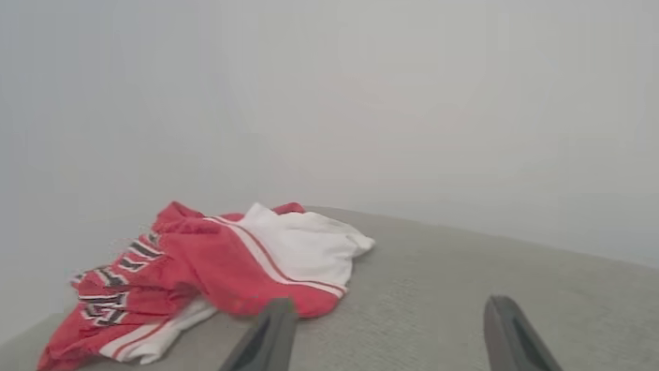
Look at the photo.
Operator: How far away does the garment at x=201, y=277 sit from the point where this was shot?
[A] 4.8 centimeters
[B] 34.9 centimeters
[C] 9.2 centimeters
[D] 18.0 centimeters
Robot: [B]
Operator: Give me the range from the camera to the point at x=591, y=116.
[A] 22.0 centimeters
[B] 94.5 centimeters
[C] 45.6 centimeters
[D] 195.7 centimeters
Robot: [C]
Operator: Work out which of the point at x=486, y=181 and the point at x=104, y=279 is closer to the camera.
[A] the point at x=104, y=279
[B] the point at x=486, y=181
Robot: [A]
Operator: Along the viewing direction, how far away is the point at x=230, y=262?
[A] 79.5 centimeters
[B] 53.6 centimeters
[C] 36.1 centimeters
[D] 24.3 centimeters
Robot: [C]
